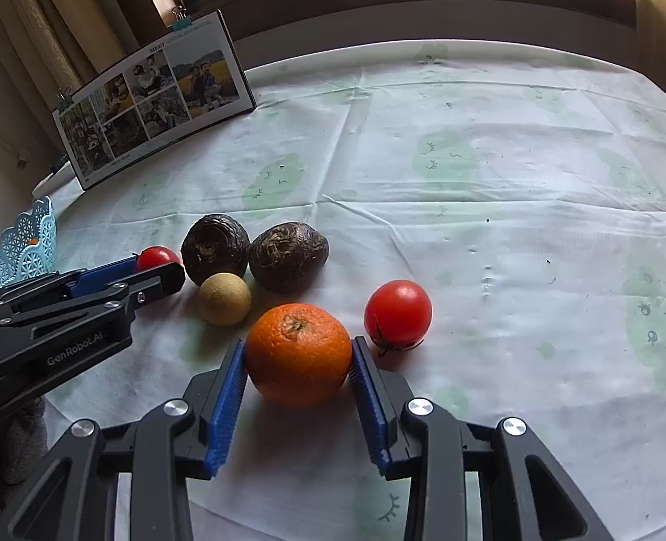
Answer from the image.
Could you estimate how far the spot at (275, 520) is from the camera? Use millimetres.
92 millimetres, roughly.
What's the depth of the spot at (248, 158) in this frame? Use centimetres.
That's 26.2 centimetres.
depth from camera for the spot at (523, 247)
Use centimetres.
That's 14.0 centimetres.
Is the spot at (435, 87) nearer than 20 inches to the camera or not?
yes
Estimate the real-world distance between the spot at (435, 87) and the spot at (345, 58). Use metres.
They're about 0.150 metres apart.
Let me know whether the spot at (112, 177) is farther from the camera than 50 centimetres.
no
